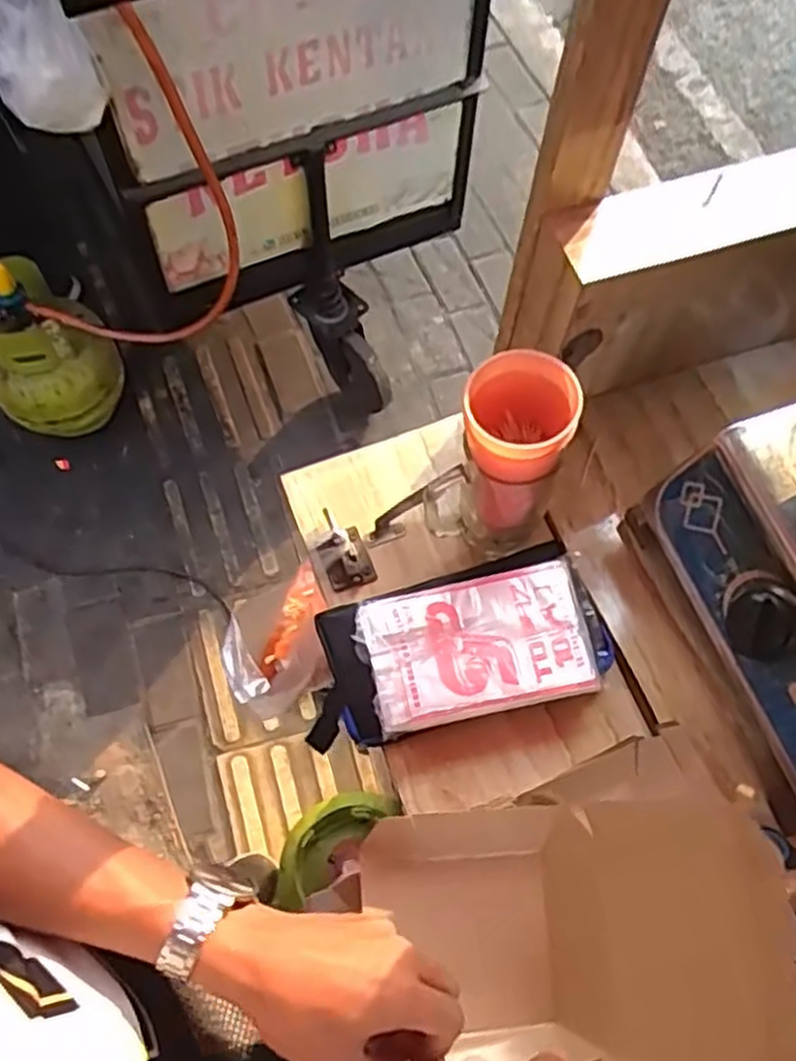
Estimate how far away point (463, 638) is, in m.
0.57
